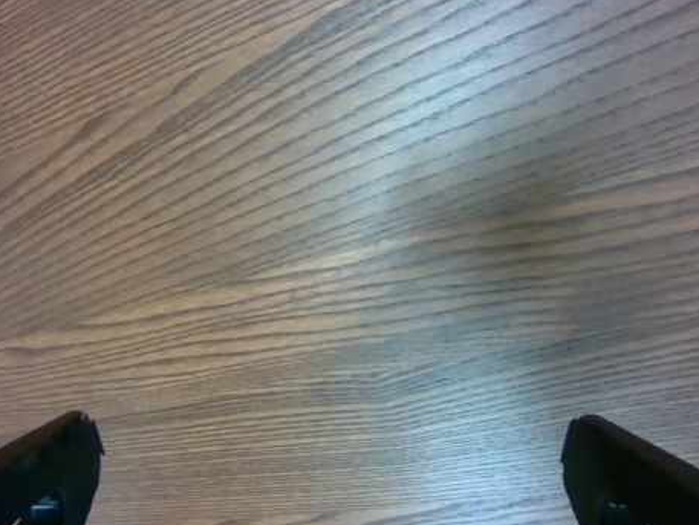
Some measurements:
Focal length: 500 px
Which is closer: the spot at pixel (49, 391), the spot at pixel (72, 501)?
Looks like the spot at pixel (72, 501).
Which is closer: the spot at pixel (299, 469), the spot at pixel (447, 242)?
Looks like the spot at pixel (447, 242).
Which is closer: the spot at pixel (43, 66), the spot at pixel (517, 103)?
Looks like the spot at pixel (517, 103).
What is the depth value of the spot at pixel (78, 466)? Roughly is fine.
Looks like 9 centimeters.
